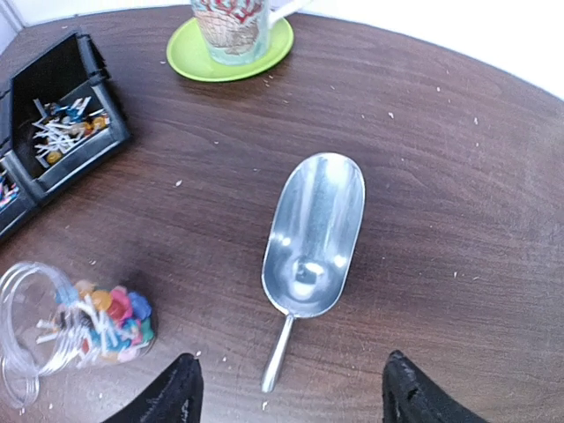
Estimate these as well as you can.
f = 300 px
<question>Distance between the surface at (80, 228) and the surface at (85, 263) please
Use metres.</question>
<answer>0.036 m</answer>
<question>Depth reading at the surface at (194, 141), in metres?</question>
<answer>0.281 m</answer>
<question>Measure the straight-line distance from the surface at (92, 193) to the surface at (423, 285). Use metres.</question>
<answer>0.327 m</answer>
<question>Tell which is farther away: the surface at (85, 263) or the surface at (404, 126).</question>
<answer>the surface at (404, 126)</answer>
